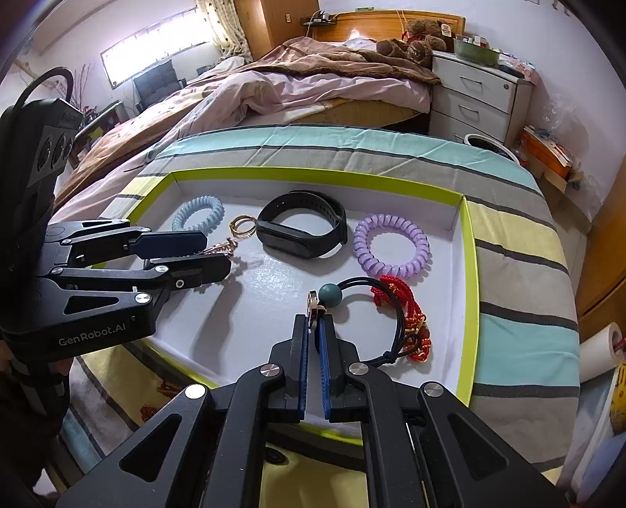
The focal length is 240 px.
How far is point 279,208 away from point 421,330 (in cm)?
13.5

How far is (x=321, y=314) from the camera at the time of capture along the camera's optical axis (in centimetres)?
12.0

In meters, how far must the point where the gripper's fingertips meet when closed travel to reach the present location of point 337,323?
0.014

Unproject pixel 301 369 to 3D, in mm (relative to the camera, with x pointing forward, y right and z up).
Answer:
(81, -3, -38)

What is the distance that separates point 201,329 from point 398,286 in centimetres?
12.3

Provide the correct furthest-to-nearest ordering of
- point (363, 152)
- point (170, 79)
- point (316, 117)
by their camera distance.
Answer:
point (170, 79) → point (316, 117) → point (363, 152)

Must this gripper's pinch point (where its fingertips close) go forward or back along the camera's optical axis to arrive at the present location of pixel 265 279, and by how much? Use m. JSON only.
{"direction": "forward", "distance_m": 0.027}

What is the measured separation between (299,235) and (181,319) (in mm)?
100

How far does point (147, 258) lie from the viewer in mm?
141

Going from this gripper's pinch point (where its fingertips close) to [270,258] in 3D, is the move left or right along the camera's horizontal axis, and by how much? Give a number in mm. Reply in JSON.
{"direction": "left", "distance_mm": 29}

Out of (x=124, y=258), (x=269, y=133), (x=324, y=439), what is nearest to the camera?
(x=324, y=439)

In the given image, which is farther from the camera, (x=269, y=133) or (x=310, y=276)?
(x=269, y=133)

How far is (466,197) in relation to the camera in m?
0.175

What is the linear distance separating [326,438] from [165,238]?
0.160 m

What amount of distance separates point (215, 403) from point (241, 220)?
0.513 feet

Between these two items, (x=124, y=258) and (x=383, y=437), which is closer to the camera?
(x=383, y=437)

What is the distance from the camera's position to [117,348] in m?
0.141

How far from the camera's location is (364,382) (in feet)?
0.225

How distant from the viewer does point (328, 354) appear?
3.34 inches

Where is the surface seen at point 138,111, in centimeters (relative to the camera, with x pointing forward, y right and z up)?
(164.3, -178.9, 156.3)

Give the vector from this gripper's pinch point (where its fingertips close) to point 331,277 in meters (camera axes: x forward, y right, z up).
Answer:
(0.021, 0.012, 0.027)

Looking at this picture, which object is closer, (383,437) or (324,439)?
(383,437)

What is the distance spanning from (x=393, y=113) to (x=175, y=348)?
1.050 metres

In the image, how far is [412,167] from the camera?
20.7 cm

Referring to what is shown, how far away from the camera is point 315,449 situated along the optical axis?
9.5cm

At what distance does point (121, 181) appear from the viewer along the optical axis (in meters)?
0.468

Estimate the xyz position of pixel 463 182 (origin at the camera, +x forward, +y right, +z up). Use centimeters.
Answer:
(18.7, 14.5, 7.6)
